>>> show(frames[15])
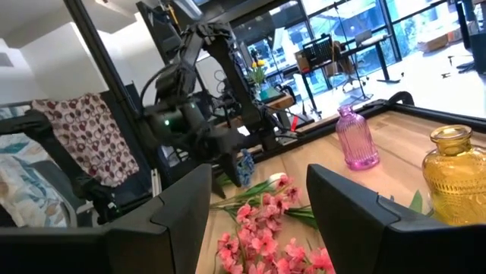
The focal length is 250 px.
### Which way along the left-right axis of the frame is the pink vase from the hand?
Right

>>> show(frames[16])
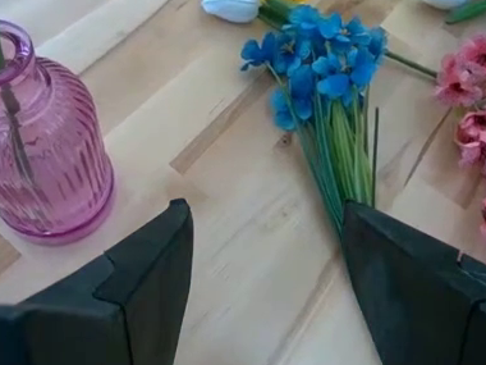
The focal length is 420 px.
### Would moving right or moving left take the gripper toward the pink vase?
Left

